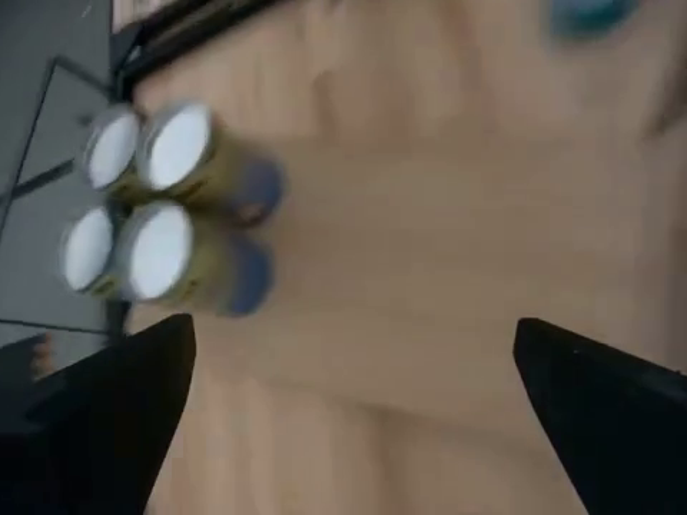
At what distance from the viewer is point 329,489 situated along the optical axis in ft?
1.139

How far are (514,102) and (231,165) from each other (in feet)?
0.725

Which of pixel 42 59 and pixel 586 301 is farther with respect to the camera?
pixel 42 59

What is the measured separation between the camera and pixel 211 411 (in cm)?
40.7

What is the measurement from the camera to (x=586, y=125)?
1.104ft

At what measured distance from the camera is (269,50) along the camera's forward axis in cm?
48.6

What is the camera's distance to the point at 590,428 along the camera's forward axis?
0.278ft

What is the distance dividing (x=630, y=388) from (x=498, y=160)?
25.7cm

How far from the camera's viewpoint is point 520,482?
11.78 inches

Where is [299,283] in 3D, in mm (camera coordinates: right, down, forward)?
(-34, 20, 352)

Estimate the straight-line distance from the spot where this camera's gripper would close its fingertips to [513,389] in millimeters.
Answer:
198

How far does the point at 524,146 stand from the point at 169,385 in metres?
0.283

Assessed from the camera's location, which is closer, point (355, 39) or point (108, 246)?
point (108, 246)

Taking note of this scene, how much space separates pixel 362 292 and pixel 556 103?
20.1 cm

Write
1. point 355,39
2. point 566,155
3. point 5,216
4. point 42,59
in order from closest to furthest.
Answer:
point 566,155
point 355,39
point 5,216
point 42,59

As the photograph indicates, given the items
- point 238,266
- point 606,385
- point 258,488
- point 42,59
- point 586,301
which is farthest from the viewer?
point 42,59

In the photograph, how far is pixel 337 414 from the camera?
1.181ft

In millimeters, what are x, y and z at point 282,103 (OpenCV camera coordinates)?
(-61, -153, 460)

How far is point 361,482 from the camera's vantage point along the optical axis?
1.112 feet

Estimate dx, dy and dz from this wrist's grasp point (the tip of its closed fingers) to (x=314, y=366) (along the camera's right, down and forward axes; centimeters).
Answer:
(-2.7, 5.8, 22.1)

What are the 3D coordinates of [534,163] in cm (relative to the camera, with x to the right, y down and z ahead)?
(12.2, -6.0, 30.1)

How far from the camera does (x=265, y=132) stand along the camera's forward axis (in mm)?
461

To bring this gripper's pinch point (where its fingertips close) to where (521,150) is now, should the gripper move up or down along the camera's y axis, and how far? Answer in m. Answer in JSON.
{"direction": "up", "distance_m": 0.090}

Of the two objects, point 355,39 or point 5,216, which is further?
point 5,216

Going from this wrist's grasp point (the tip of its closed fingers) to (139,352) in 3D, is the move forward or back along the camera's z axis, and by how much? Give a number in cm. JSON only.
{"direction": "back", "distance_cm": 2.9}

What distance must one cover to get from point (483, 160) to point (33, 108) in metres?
2.837

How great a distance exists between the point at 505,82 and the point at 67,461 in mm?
388
